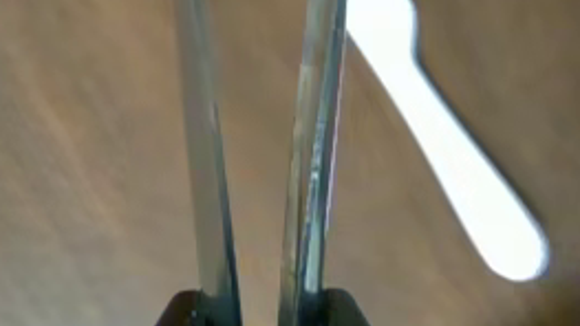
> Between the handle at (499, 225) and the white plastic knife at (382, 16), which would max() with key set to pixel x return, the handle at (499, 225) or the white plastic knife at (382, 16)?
the handle
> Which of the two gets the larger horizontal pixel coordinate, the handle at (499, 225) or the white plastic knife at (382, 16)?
the handle
